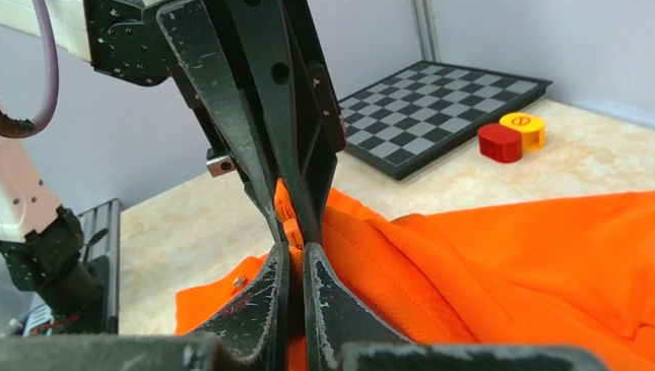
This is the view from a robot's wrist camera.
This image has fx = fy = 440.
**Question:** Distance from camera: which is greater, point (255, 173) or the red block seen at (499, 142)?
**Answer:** the red block seen at (499, 142)

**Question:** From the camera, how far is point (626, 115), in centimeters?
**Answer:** approximately 62.2 centimeters

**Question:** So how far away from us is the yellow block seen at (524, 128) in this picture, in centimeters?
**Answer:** approximately 59.1 centimeters

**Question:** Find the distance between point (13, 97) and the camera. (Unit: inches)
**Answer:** approximately 28.1 inches

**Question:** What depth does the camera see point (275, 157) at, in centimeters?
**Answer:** approximately 18.4 centimeters

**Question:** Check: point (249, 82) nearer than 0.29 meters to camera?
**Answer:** yes

